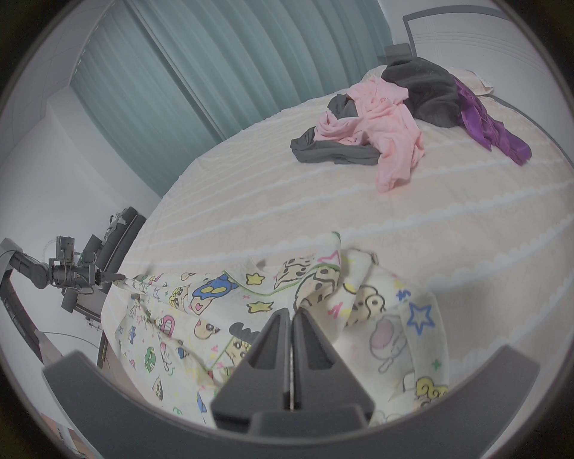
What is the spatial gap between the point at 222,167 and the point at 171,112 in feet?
4.314

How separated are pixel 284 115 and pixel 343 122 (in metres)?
0.669

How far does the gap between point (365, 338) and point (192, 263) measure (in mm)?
303

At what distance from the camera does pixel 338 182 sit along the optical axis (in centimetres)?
23.7

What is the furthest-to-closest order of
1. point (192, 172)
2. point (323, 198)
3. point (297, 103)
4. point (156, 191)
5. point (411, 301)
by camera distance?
1. point (156, 191)
2. point (297, 103)
3. point (192, 172)
4. point (323, 198)
5. point (411, 301)

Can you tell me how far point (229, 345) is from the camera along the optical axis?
140mm

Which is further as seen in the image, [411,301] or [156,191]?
[156,191]

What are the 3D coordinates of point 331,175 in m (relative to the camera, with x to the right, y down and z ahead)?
(0.079, -0.095, 0.255)

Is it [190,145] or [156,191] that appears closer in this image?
[190,145]

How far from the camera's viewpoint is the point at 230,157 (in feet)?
2.081

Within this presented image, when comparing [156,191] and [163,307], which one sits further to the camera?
[156,191]

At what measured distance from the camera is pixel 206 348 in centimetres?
15.2

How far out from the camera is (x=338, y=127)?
262mm

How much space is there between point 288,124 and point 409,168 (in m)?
0.579

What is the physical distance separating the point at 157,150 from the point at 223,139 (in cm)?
85.4

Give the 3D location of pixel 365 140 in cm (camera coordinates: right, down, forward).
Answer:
(13.7, -15.4, 22.7)

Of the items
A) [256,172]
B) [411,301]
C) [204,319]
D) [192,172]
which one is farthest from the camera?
[192,172]

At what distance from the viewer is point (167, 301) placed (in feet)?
0.718

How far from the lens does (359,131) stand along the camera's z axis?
0.232 meters

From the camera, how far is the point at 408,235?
0.142m

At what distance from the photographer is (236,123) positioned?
1206 mm

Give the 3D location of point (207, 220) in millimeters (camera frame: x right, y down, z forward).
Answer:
(-193, -24, 351)

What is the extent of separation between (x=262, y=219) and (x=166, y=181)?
2.184 metres
